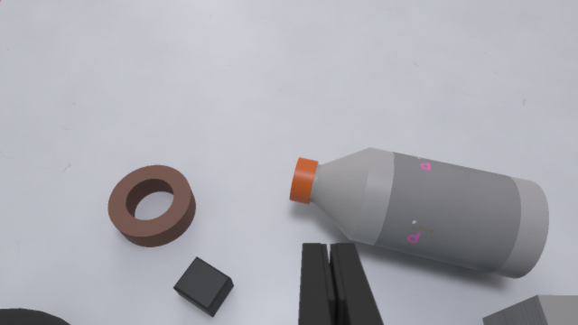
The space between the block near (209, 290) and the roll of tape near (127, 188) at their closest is 2.7 cm.
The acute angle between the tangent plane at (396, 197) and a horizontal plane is 26°.
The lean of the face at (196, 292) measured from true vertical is 90°.
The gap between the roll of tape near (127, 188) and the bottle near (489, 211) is 6.8 cm.
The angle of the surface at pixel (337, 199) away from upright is 33°.
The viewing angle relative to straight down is 34°.
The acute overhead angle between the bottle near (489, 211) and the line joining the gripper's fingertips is 14°.
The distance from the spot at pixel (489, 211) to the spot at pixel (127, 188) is 23.0 cm.
